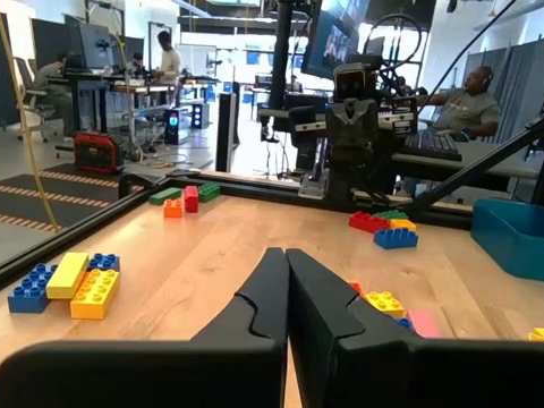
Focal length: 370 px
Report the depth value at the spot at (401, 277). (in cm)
~52 cm

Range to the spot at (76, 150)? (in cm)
~370 cm

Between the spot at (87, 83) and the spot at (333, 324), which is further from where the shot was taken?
The spot at (87, 83)

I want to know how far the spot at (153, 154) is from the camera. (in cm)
~442 cm

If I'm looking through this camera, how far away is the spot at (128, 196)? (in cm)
~66 cm

